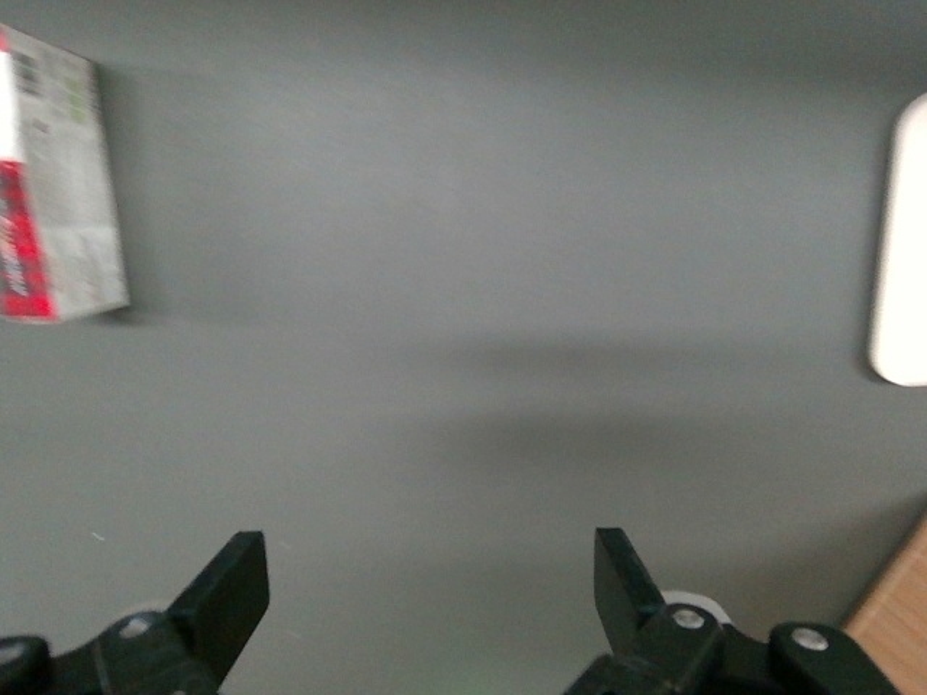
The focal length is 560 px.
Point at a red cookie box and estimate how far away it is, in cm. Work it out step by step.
Pixel: (58, 190)
Edges: (65, 51), (65, 320)
Apparent size = 320 - 51 = 269 px
True size ~ 22.0 cm
Distance = focal length * true size / apparent size = 560 * 22.0 / 269 = 45.8 cm
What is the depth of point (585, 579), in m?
0.587
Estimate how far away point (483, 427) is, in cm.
55.0
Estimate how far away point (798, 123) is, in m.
0.488
